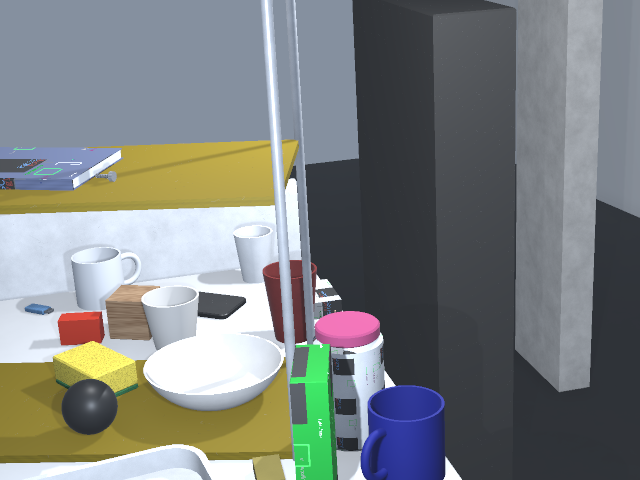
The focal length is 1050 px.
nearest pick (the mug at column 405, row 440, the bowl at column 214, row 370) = mug
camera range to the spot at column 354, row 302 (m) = 4.10
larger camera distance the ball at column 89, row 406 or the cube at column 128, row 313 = cube
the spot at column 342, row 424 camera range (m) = 1.20
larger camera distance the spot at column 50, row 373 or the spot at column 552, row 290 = spot at column 552, row 290
